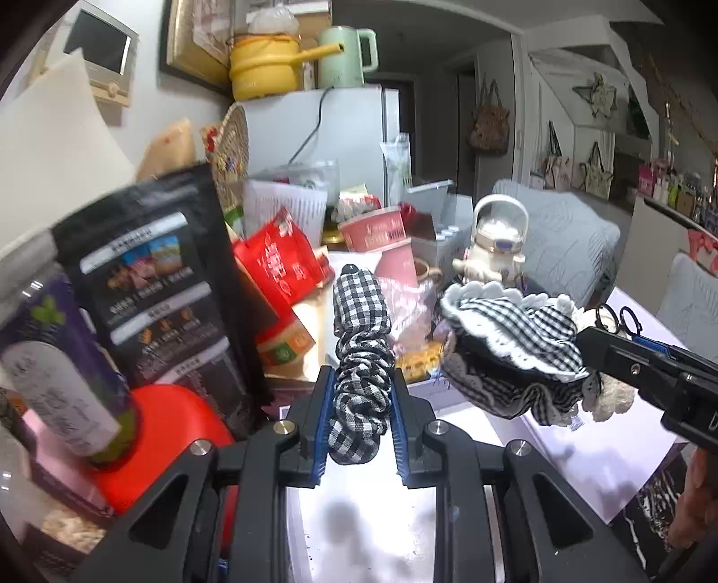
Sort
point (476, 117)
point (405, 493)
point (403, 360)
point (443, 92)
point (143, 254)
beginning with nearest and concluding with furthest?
point (143, 254), point (405, 493), point (403, 360), point (476, 117), point (443, 92)

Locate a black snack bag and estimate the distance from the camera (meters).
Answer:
(152, 287), 0.152 meters

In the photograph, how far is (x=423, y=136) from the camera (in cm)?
307.1

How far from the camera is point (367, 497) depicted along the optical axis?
0.685 feet

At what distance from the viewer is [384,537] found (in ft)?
0.568

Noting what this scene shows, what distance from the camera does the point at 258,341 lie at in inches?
9.21

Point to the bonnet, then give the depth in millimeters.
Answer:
(507, 354), 96 millimeters

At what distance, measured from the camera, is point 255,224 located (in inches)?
15.51

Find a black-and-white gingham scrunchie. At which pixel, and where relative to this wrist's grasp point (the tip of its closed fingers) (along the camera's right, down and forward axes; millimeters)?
[361, 358], offset (2, -13, -26)

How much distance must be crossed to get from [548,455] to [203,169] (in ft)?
1.190

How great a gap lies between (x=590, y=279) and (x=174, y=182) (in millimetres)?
647

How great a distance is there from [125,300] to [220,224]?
0.090 meters

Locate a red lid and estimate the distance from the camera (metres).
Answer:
(166, 430), 0.112 metres

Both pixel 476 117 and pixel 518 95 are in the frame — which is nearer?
pixel 518 95

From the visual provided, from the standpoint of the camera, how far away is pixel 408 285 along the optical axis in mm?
326

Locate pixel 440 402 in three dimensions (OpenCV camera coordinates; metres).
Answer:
(0.091, 0.110, 0.280)

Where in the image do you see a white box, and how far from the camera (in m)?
(386,529), 0.180 m

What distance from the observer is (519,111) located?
1272 millimetres

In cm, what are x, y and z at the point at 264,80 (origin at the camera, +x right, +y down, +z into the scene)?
(-26.7, -64.0, 56.5)

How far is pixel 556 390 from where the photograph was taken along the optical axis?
0.104 meters

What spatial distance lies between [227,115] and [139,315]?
13.38 inches

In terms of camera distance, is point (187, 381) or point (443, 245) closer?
point (187, 381)
